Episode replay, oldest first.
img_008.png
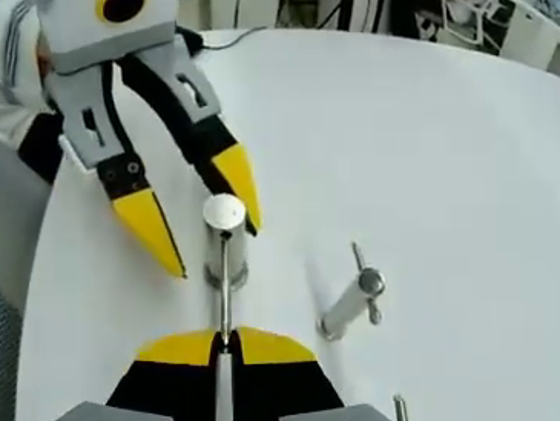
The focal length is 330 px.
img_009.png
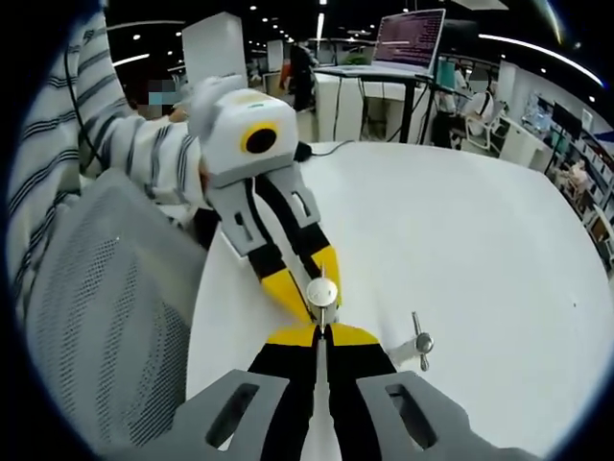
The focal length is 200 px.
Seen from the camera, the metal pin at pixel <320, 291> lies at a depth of 12.2 centimeters.
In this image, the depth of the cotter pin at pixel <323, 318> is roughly 12.0 centimeters.
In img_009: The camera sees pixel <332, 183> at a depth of 30.7 centimeters.
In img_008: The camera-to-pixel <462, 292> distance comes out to 20.5 centimeters.
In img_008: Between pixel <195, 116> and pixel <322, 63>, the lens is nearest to pixel <195, 116>.
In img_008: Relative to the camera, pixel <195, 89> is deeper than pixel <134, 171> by 3.1 centimeters.
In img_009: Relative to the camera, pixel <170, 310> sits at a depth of 16.7 centimeters.
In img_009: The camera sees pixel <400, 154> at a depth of 37.9 centimeters.
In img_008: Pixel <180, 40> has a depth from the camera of 17.5 centimeters.
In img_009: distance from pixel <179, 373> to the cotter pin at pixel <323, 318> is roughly 18.2 centimeters
